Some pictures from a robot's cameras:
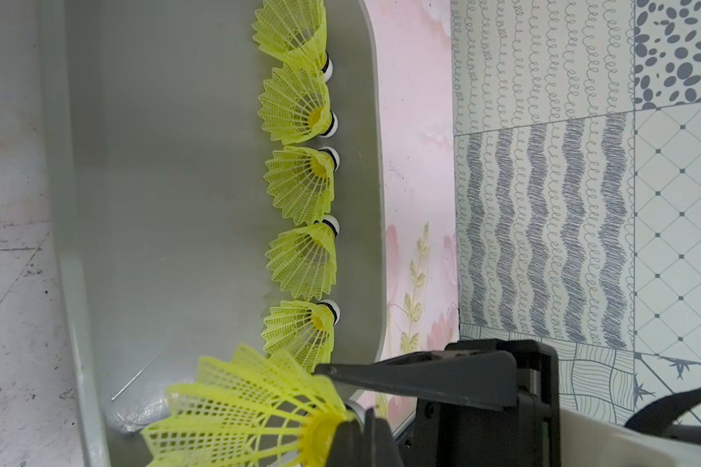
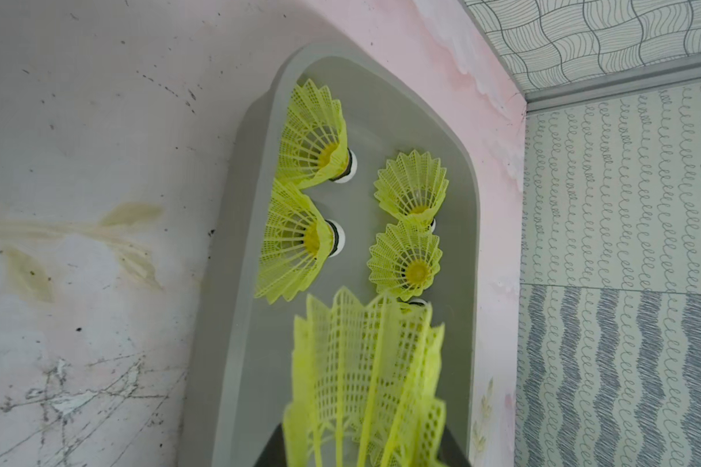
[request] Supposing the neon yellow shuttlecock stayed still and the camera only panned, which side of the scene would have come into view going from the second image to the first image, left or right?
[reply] Right
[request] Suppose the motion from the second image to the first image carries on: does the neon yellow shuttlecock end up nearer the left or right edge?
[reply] Left
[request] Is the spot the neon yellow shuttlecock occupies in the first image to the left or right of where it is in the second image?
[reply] Left
